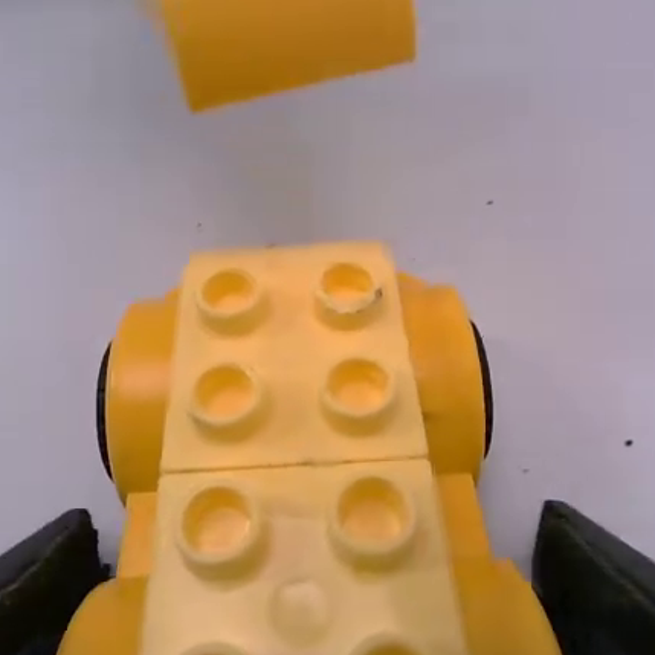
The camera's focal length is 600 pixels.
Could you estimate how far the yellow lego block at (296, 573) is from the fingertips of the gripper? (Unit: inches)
About 1.3 inches from the yellow lego block at (296, 573).
